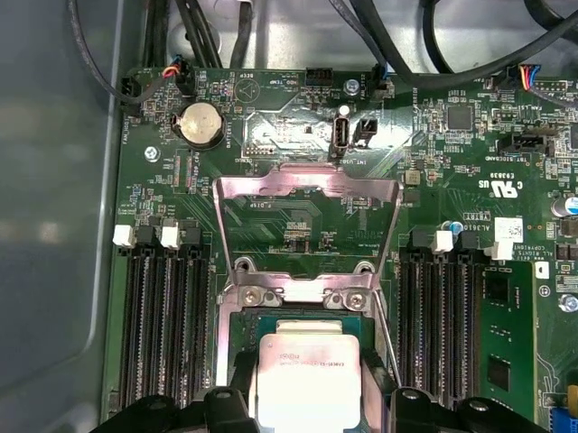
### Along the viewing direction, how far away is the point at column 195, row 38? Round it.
Around 0.19 m.

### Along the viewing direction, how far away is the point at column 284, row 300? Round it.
Around 0.16 m.

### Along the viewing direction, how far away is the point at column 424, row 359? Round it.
Around 0.16 m.

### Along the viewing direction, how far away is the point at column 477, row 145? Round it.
Around 0.17 m.

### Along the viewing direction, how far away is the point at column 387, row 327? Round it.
Around 0.16 m.

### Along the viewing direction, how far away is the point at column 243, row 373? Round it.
Around 0.13 m.

